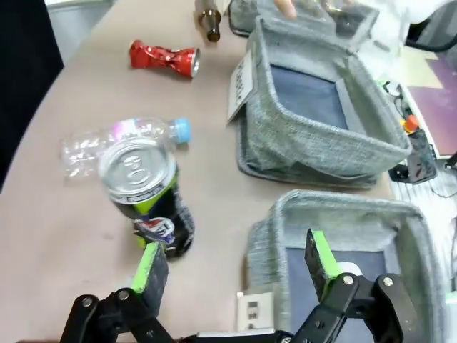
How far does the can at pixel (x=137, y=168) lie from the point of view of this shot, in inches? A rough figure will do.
7 in

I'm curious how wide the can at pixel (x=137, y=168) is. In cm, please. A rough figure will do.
5 cm

